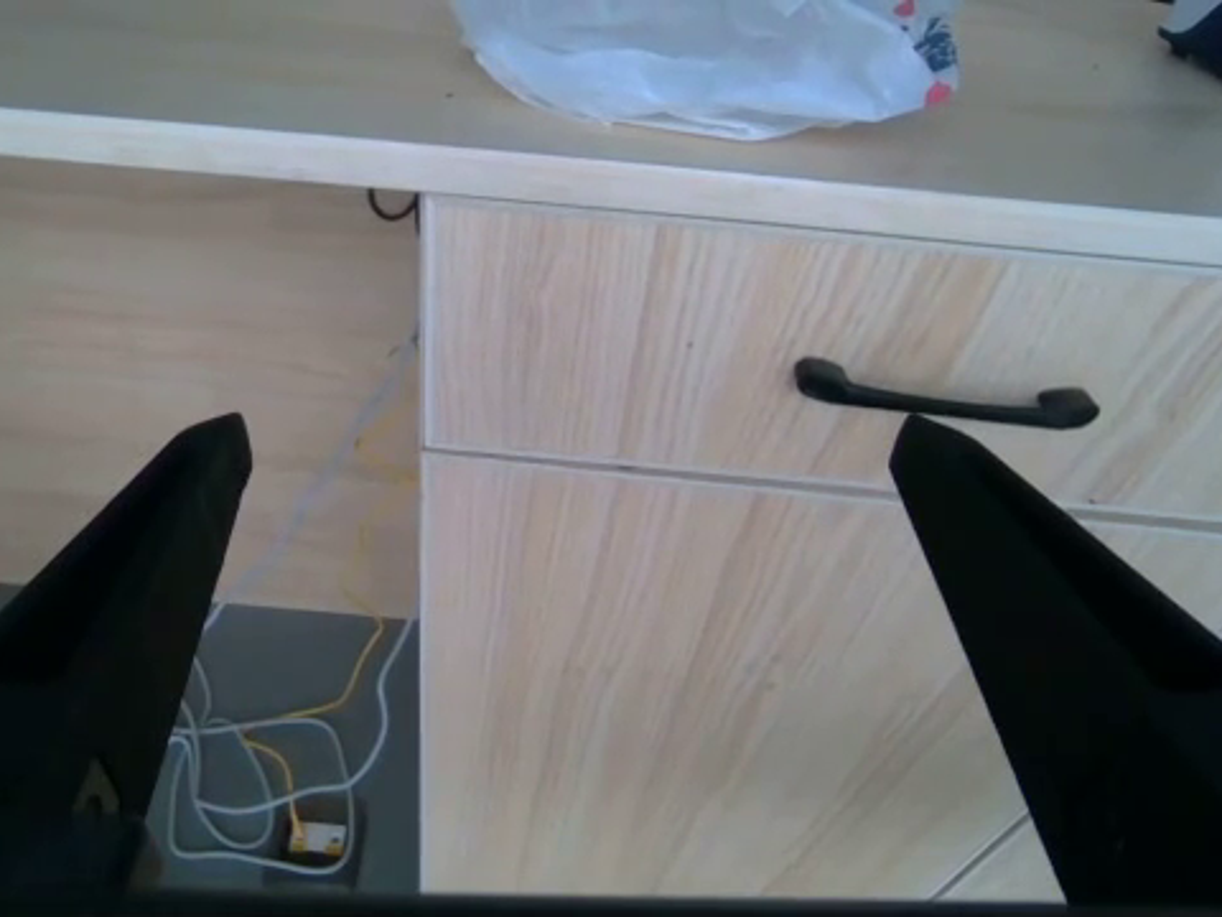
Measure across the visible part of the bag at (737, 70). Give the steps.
Physical size ~ 18.6 cm
Endpoints: (487, 70), (955, 70)
Size in the image = 955 - 487 = 468 px
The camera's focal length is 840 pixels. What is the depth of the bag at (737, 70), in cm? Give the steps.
Depth = focal length * physical size / size in the image = 840 * 18.6 / 468 = 33.4 cm
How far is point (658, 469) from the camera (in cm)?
40.2
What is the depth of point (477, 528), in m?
0.432
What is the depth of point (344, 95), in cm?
33.2
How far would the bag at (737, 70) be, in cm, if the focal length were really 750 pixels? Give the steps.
Depth = focal length * physical size / size in the image = 750 * 18.6 / 468 = 29.8 cm
